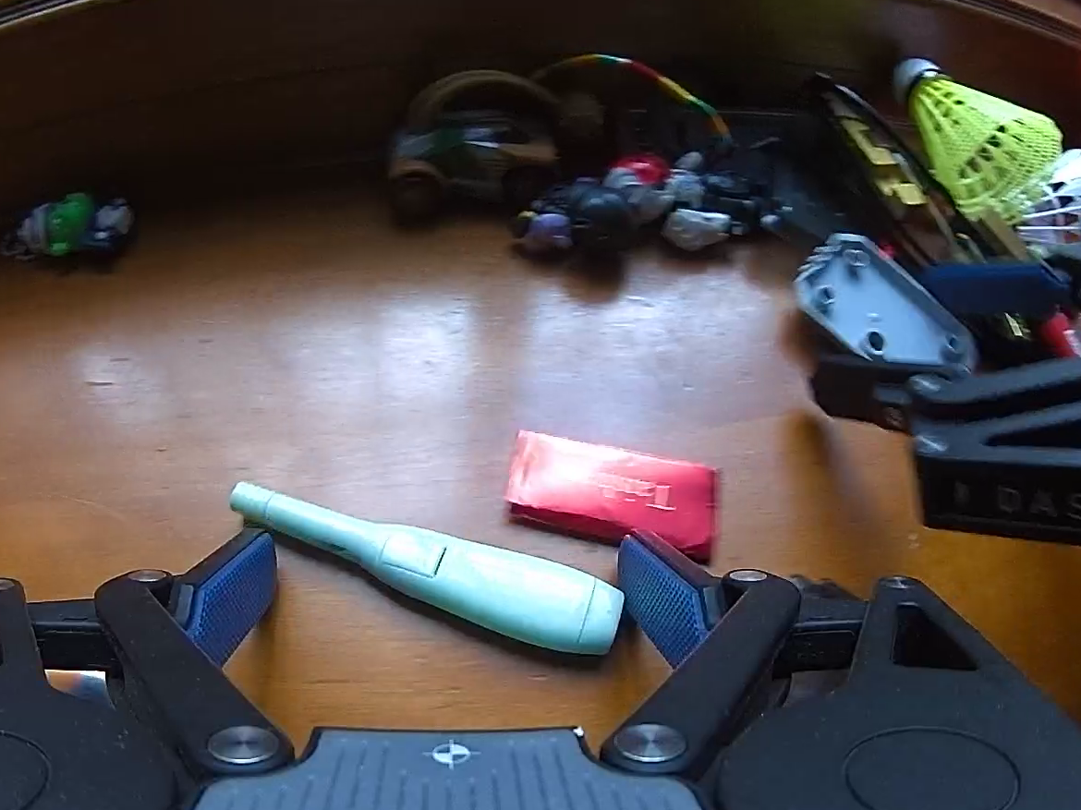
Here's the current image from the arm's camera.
- Depth reading at the yellow shuttlecock at column 981, row 144? Use inches. Round it. Return JSON.
- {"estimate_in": 7}
- Estimate the camera's range to the red box at column 571, row 486. Use inches. Round it. Return JSON.
- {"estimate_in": 7}
- How long would a straight line from the yellow shuttlecock at column 981, row 144 to the red box at column 571, row 486 be? Use inches. Round it. Return JSON.
- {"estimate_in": 8}
